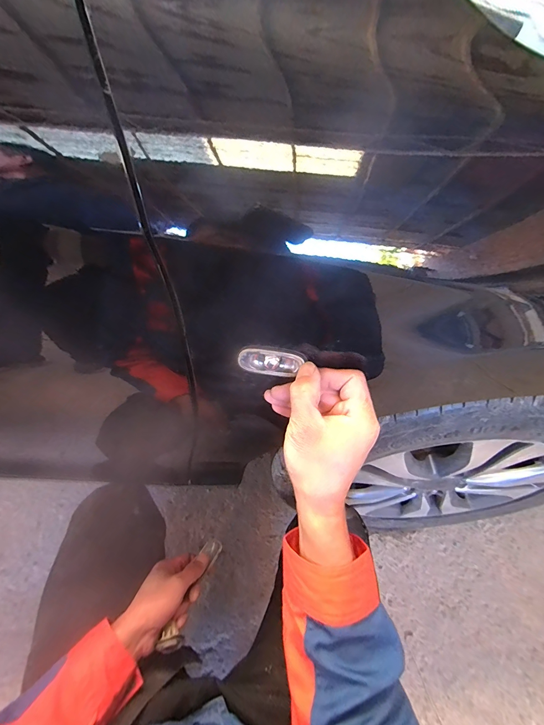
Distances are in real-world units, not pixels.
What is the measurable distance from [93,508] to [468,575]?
942mm

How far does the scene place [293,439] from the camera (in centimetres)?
27.7

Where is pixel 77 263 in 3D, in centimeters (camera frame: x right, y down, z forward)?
(-36.8, -18.9, 60.4)

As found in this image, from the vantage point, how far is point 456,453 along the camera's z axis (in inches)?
21.56

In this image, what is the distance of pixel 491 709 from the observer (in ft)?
2.304

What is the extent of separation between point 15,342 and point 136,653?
0.542 metres

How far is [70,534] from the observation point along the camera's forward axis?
55.6 cm

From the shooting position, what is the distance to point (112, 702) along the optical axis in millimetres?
368

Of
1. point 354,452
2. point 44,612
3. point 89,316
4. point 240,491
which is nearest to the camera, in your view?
point 354,452

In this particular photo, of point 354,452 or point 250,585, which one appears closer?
point 354,452

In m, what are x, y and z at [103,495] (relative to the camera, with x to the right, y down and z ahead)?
(-0.306, 0.240, 0.577)

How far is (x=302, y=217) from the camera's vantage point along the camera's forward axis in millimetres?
472

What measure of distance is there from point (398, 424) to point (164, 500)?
2.268ft

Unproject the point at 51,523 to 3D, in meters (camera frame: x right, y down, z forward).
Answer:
(-0.567, 0.416, 0.821)

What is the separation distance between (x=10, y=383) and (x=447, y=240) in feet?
2.631

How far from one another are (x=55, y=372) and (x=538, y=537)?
1.309 m

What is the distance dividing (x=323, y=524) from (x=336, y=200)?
41.9 centimetres

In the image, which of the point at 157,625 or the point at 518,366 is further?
the point at 157,625

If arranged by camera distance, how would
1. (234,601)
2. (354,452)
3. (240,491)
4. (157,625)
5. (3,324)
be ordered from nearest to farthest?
(354,452) < (157,625) < (3,324) < (234,601) < (240,491)

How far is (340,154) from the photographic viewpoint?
0.422 metres

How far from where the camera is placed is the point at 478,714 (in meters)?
0.696

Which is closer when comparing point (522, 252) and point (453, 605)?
point (453, 605)

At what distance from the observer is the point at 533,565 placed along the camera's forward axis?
874 millimetres
